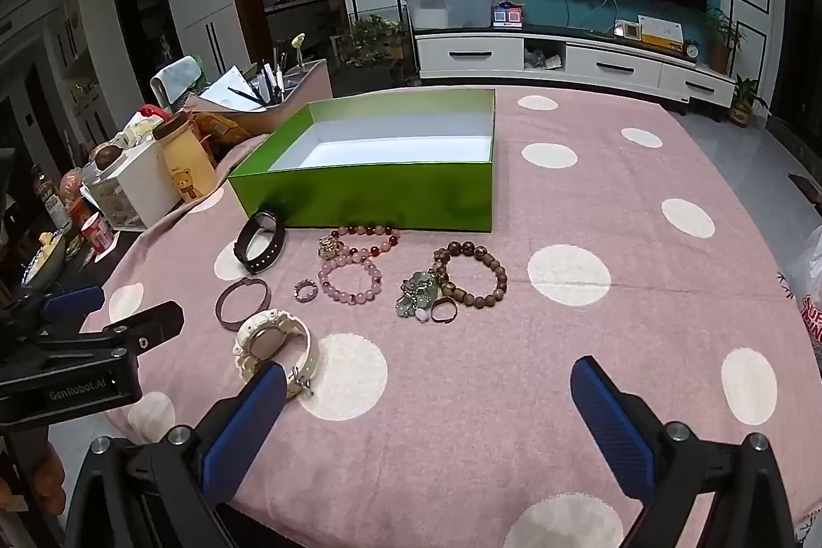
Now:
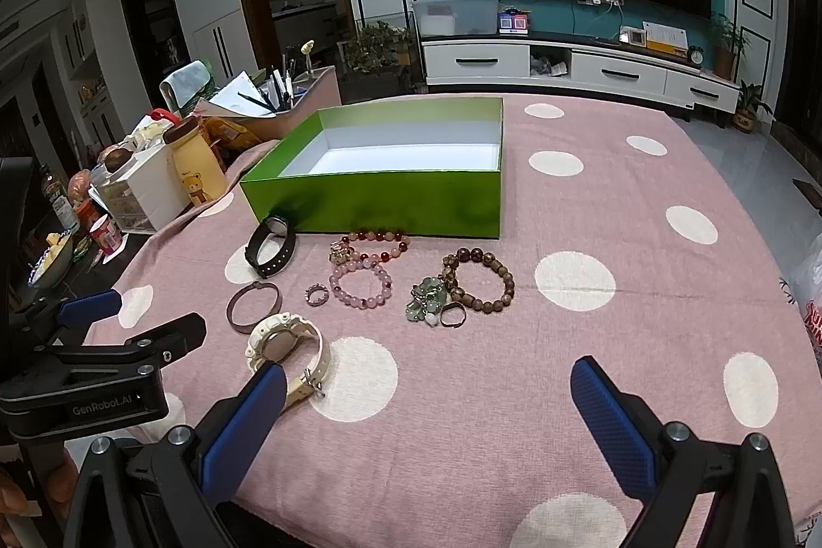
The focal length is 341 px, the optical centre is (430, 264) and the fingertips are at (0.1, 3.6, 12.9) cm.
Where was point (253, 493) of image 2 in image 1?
[243, 493]
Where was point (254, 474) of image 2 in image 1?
[248, 473]
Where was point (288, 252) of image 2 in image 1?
[277, 248]
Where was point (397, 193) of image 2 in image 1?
[387, 186]
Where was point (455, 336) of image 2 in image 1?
[446, 331]
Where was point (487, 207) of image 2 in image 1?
[477, 200]
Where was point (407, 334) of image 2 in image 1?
[396, 330]
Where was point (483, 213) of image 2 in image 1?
[473, 205]
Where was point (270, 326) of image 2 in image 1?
[258, 323]
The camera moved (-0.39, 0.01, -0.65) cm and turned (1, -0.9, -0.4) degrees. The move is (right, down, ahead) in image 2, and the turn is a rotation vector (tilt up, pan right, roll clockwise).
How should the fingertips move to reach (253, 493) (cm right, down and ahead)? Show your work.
Same point in image 1: (243, 493)
Lens distortion: too large to triangulate
Estimated depth: about 16.8 cm
Right of the camera: about -12.0 cm
Down from the camera: about 15.6 cm
From the fingertips = (right, down, depth) - fingertips = (-12.0, 15.6, 16.8) - (0.1, 3.6, 12.9) = (-12.1, 12.0, 3.9) cm
Between the fingers? no
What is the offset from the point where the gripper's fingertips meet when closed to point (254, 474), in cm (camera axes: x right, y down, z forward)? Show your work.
Same point in image 1: (248, 473)
Lens distortion: too large to triangulate
Estimated depth: about 17.9 cm
Right of the camera: about -12.2 cm
Down from the camera: about 14.6 cm
From the fingertips = (right, down, depth) - fingertips = (-12.2, 14.6, 17.9) - (0.1, 3.6, 12.9) = (-12.3, 11.0, 5.0) cm
Between the fingers? no
